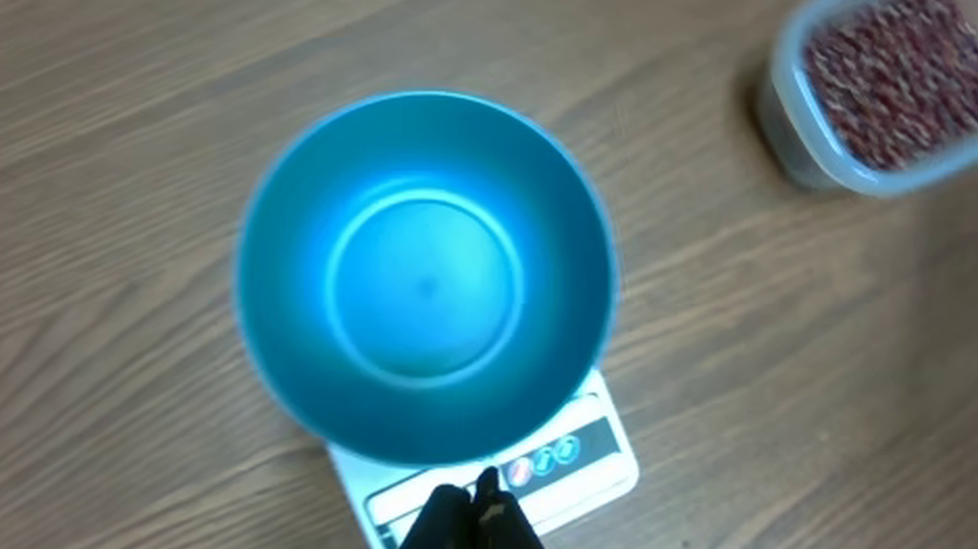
### Does the blue bowl measure wider than 400 millimetres across? Return a boolean.
false

### Checking: how far is the blue bowl from my camera right now? No need to be exact.
Estimated at 366 millimetres.

### Estimate how far from the lens the white scale is. No need to be exact.
380 millimetres from the camera.

